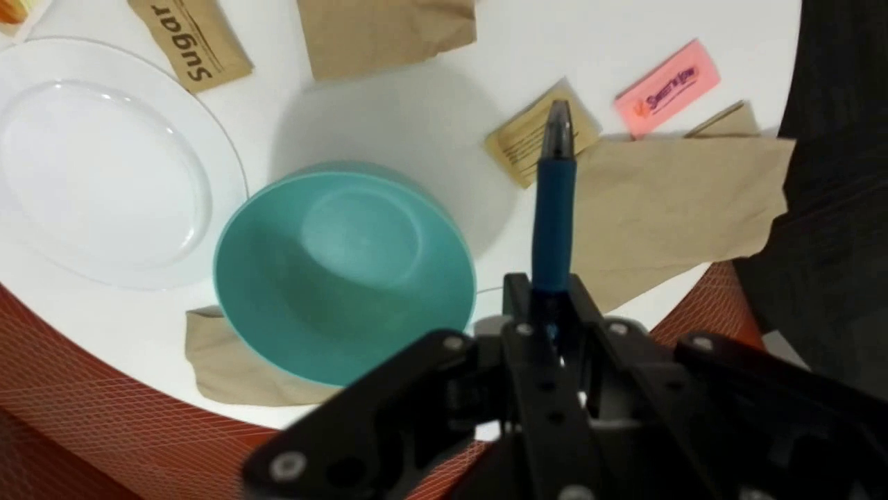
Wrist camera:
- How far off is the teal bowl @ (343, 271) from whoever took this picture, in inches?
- Somewhere near 15.2 inches.
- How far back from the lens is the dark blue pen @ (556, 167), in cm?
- 14.7 centimeters from the camera.
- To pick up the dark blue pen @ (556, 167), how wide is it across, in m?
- I'd estimate 0.011 meters.
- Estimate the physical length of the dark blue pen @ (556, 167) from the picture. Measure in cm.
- Probably 5.8 centimeters.
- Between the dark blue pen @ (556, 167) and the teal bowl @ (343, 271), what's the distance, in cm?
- My estimate is 26.8 centimeters.
